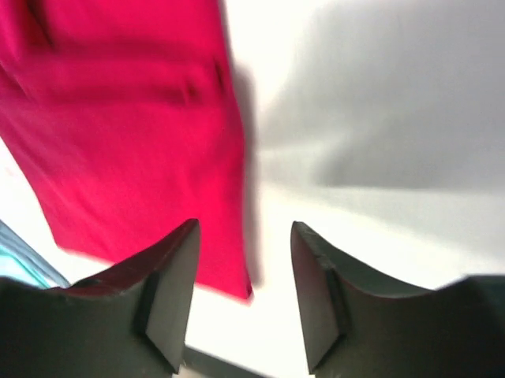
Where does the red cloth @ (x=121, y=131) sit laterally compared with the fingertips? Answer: The side offset from the fingertips to the red cloth works out to 7.0cm left.
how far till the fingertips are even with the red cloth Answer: Depth-wise, along the approach, the red cloth lies in front of the fingers by 5.5cm.
